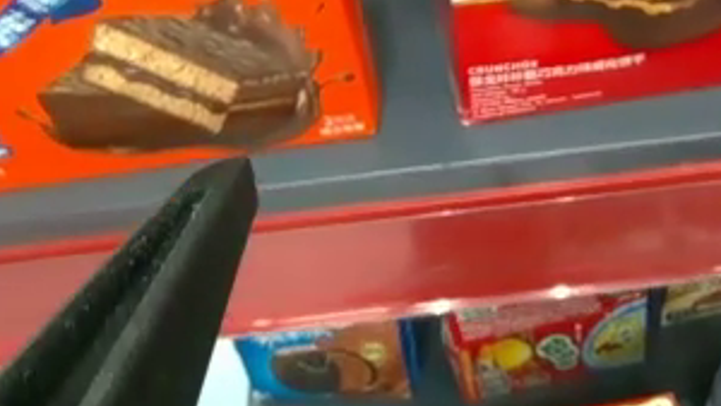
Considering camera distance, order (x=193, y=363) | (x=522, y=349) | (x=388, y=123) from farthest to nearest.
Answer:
(x=522, y=349), (x=388, y=123), (x=193, y=363)

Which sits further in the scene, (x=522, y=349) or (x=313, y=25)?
(x=522, y=349)

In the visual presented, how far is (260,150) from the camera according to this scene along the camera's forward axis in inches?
10.26

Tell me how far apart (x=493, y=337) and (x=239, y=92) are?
1.209 ft

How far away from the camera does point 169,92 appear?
242 mm

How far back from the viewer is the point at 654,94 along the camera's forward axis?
244mm

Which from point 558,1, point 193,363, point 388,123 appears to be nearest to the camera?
point 193,363

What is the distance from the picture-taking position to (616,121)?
24.1 cm

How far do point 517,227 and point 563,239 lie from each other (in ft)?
0.050

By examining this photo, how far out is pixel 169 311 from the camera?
0.101m

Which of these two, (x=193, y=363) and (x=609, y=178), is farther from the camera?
(x=609, y=178)

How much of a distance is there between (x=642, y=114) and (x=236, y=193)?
16.2 centimetres

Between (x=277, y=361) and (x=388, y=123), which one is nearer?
(x=388, y=123)

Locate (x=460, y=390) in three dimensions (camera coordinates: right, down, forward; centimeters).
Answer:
(8.1, 15.1, 62.2)

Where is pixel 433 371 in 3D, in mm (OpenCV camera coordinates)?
(62, 138, 639)

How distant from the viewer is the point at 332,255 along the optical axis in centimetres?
24.8

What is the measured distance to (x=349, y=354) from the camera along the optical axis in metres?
0.603

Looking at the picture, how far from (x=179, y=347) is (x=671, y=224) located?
0.176m

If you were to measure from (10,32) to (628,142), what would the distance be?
17.6cm

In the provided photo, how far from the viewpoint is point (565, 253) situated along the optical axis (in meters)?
0.240

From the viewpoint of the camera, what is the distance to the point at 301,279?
25.3 centimetres

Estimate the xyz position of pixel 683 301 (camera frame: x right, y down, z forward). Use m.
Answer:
(0.262, 0.080, 0.600)
